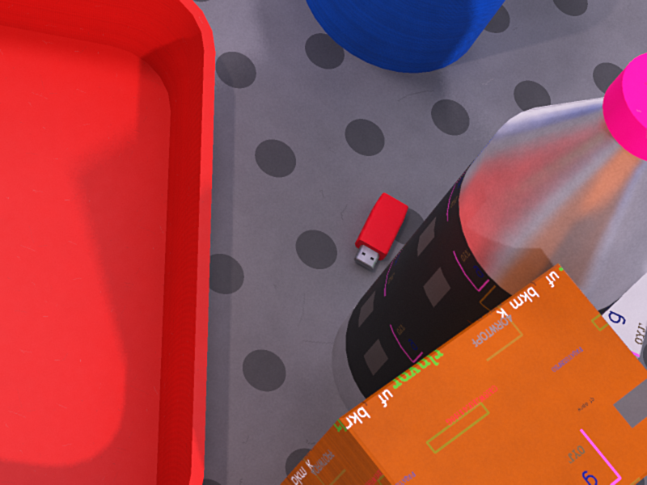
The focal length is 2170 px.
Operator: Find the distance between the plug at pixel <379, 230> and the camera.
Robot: 32.0 in
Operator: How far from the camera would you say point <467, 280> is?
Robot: 27.1 in
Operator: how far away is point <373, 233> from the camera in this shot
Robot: 31.9 in
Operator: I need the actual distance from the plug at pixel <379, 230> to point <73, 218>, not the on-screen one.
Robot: 4.6 in
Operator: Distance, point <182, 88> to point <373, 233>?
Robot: 3.5 in
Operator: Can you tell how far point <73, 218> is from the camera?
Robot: 30.5 in
